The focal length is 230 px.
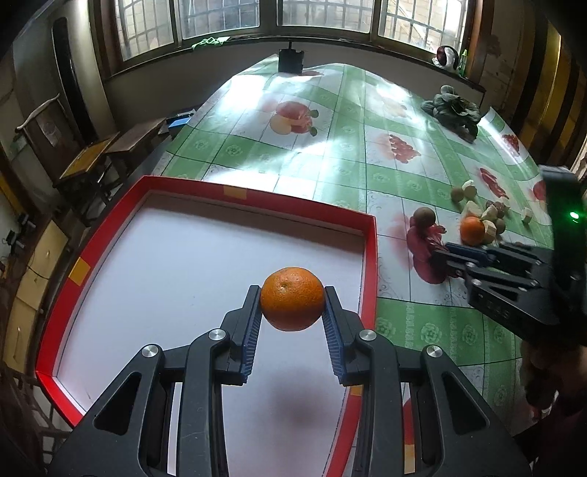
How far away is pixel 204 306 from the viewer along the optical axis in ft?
0.537

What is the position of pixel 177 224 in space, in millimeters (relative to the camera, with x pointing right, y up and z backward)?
(-118, 16, -214)

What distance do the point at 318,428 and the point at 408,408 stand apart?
72mm

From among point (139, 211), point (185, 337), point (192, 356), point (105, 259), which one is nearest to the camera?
point (192, 356)

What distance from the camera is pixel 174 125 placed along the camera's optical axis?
323mm

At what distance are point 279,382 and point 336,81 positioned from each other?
533 mm

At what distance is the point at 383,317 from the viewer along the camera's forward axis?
16.9cm

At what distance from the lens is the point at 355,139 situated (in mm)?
331

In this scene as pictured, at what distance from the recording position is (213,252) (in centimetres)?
19.5

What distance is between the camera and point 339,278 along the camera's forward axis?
0.610ft

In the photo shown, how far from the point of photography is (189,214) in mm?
223

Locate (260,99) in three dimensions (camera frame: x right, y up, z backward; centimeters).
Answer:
(-5.3, 24.6, -33.9)

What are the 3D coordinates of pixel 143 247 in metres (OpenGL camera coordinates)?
(-0.150, -0.008, -0.195)

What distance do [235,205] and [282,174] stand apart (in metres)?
0.081

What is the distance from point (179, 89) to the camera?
1154 millimetres

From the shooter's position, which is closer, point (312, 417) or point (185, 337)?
point (312, 417)

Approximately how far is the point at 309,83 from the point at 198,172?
11.60 inches

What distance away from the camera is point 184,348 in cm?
7.3

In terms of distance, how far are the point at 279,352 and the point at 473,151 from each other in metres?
0.566

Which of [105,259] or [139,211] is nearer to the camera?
[105,259]

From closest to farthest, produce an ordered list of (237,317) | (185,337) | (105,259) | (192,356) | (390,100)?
1. (192,356)
2. (237,317)
3. (185,337)
4. (105,259)
5. (390,100)

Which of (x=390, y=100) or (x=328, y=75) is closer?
(x=328, y=75)

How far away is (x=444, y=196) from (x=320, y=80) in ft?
1.114
